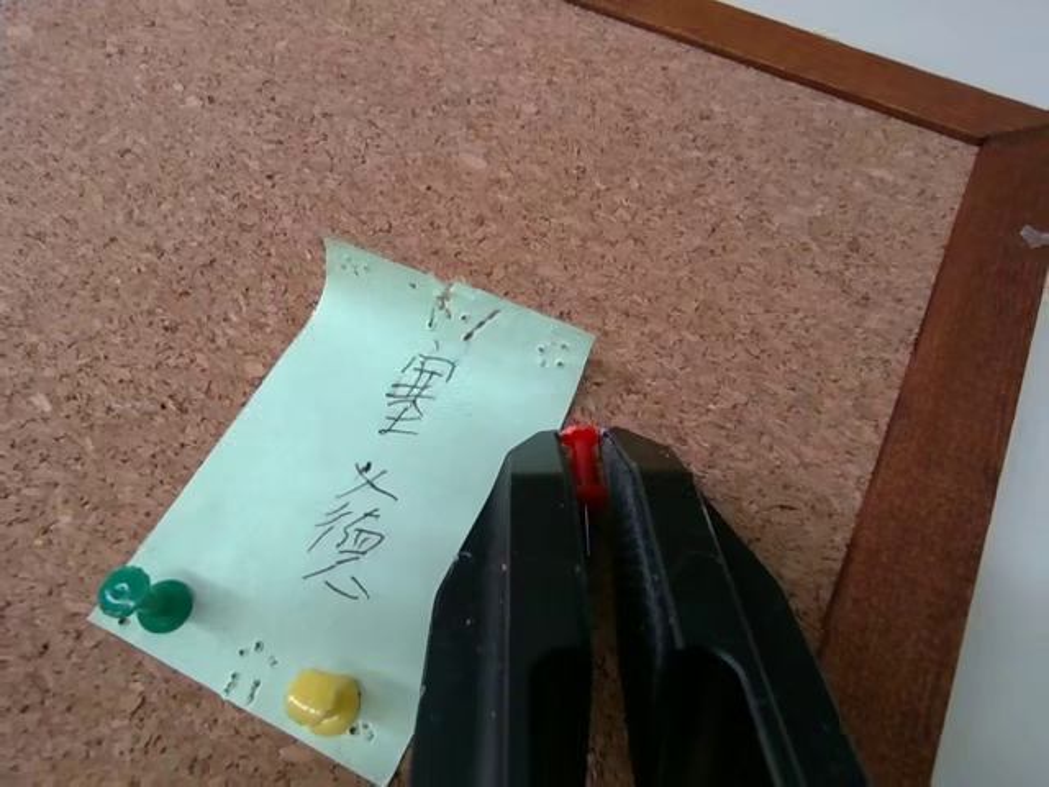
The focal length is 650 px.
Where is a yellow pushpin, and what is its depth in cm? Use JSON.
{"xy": [323, 700], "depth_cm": 8.6}
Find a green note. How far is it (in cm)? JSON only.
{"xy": [367, 541], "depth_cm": 9.9}
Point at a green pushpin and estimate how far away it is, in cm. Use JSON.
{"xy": [145, 602], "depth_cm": 8.6}
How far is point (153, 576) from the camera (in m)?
0.10
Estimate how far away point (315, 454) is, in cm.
10.6
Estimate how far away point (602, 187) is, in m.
0.14
